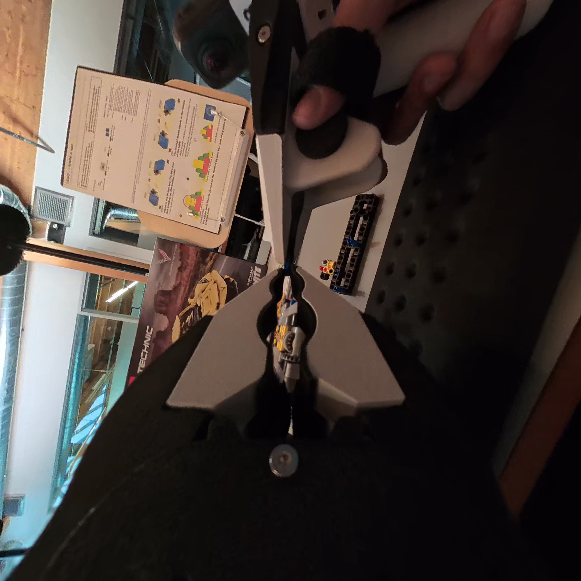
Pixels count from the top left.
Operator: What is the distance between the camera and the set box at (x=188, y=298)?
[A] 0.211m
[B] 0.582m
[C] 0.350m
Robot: B
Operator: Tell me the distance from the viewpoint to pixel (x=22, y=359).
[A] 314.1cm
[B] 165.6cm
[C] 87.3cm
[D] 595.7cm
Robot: A
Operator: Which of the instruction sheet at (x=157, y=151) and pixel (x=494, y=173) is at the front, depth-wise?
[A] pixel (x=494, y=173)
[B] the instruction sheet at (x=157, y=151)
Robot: A
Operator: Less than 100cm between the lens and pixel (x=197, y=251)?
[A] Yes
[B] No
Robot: A
